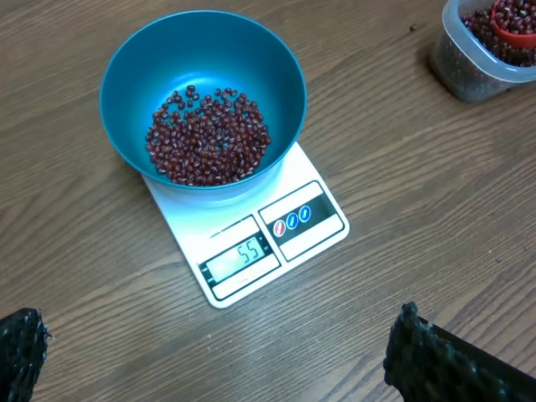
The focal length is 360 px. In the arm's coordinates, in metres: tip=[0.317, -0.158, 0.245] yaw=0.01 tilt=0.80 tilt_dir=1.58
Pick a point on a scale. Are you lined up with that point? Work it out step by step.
Scale: pixel (251, 228)
Going straight down, the gripper lands at: (218, 332)
Gap right in the image ≈ 0.030 m
Gap up in the image ≈ 0.093 m
Image right, in the arm's axes = (cos(yaw), sin(yaw)) = (cos(0.01), sin(0.01)) = (1.000, 0.010)
Image up, in the arm's axes = (-sin(yaw), cos(yaw)) = (-0.010, 1.000)
Move = gap right · image right + gap up · image up = 0.030 · (1.000, 0.010) + 0.093 · (-0.010, 1.000) = (0.029, 0.093) m
New position = tip + move = (0.317, -0.158) + (0.029, 0.093) = (0.346, -0.065) m
Length of the move = √(0.029² + 0.093²) = 0.097 m
Lined up (within 0.02 m)? 0.097 ≥ 0.02, so no
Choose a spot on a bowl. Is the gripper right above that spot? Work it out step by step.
Bowl: pixel (210, 49)
Going straight down, the gripper lands at: (218, 332)
Gap right in the image ≈ -0.011 m
Gap up in the image ≈ 0.255 m
Image right, in the arm's axes = (cos(yaw), sin(yaw)) = (cos(0.01), sin(0.01)) = (1.000, 0.010)
Image up, in the arm's axes = (-sin(yaw), cos(yaw)) = (-0.010, 1.000)
Move = gap right · image right + gap up · image up = -0.011 · (1.000, 0.010) + 0.255 · (-0.010, 1.000) = (-0.014, 0.255) m
New position = tip + move = (0.317, -0.158) + (-0.014, 0.255) = (0.303, 0.097) m
Length of the move = √((-0.014)² + 0.255²) = 0.255 m
Lined up (within 0.02 m)? 0.255 ≥ 0.02, so no
